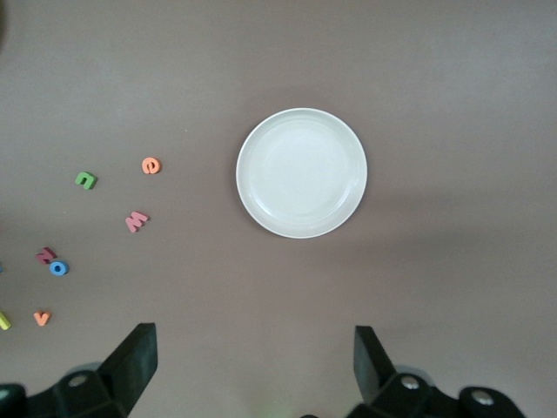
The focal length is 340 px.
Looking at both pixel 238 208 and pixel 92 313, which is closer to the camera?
pixel 238 208

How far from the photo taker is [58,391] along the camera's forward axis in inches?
3.99

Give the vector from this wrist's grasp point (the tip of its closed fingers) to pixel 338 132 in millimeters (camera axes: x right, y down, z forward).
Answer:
(97, -176, 343)

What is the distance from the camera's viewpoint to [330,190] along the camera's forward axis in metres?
0.537

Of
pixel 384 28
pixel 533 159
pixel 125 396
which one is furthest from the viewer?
pixel 533 159

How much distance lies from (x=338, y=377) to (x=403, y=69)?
1.770 feet

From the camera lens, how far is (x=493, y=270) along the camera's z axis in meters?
0.575

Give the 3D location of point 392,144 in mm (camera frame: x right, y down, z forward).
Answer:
(176, -104, 526)

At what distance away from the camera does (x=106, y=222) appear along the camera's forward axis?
1.789ft

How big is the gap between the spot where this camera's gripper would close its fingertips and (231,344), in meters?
0.479

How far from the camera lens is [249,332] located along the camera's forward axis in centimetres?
59.5

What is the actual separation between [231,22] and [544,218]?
23.19 inches

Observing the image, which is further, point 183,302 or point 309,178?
point 183,302

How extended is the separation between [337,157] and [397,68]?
0.158 meters

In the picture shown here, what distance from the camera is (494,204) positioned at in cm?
55.0

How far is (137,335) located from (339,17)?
1.646 ft

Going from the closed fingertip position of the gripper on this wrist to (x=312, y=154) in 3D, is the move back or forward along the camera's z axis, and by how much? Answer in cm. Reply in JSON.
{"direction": "forward", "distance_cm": 36.0}

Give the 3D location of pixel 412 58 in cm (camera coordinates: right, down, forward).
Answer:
(19.7, -22.6, 49.9)

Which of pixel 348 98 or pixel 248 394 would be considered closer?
pixel 348 98

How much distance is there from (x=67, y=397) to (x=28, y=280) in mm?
597

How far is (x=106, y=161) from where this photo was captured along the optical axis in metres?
0.523

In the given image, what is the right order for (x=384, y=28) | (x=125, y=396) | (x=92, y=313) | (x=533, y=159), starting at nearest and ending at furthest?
(x=125, y=396) → (x=384, y=28) → (x=533, y=159) → (x=92, y=313)

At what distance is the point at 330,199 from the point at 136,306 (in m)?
0.380

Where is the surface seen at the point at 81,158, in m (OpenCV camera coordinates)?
(-0.311, -0.080, 0.521)

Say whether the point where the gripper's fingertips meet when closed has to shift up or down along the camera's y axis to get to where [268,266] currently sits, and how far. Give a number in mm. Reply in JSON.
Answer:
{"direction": "down", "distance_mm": 35}

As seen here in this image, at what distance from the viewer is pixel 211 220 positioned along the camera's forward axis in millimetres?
549

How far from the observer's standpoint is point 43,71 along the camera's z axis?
1.616 ft
